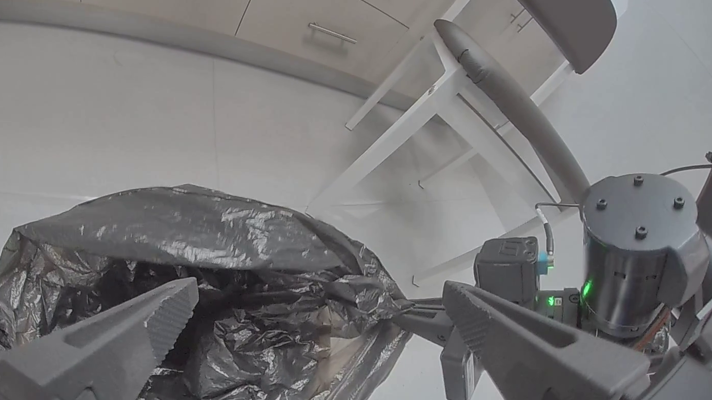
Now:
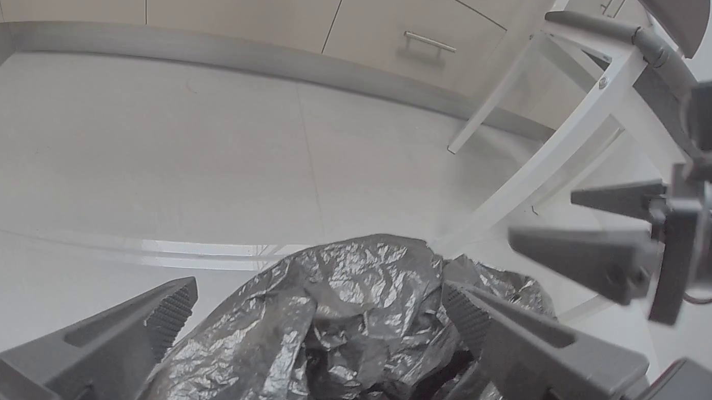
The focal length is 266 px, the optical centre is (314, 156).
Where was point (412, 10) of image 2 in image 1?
[317, 5]
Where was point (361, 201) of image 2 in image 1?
[254, 165]
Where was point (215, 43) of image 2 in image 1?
[141, 19]
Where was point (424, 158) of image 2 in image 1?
[319, 132]
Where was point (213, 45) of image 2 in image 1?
[140, 21]
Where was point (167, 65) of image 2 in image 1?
[97, 38]
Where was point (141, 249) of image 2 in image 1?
[74, 198]
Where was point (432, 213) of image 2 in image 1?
[316, 178]
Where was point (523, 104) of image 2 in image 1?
[425, 92]
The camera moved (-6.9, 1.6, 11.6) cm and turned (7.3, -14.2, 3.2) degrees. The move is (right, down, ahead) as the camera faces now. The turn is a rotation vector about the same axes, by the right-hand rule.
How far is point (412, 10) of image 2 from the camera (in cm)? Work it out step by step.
Match in image 1: (317, 5)
Lens distortion: too large to triangulate
Depth ~ 51.0 cm
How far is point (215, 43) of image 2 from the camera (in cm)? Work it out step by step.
Match in image 1: (141, 19)
Lens distortion: too large to triangulate
Depth ~ 56.6 cm
